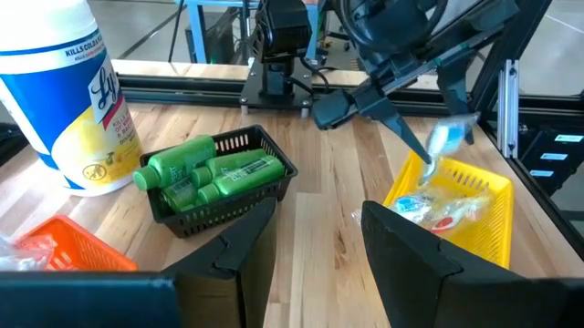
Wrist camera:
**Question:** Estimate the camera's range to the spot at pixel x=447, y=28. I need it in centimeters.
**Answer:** About 25.1 cm

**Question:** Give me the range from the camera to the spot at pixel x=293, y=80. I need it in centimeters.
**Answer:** About 51.0 cm

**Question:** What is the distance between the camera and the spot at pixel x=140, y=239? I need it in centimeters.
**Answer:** About 32.3 cm

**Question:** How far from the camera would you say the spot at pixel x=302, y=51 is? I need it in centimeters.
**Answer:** About 48.6 cm

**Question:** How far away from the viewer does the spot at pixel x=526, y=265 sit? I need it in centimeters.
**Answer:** About 31.3 cm

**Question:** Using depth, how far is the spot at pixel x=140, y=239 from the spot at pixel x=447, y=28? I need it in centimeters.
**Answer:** About 36.7 cm

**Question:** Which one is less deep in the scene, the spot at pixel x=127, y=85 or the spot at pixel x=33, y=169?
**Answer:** The spot at pixel x=33, y=169

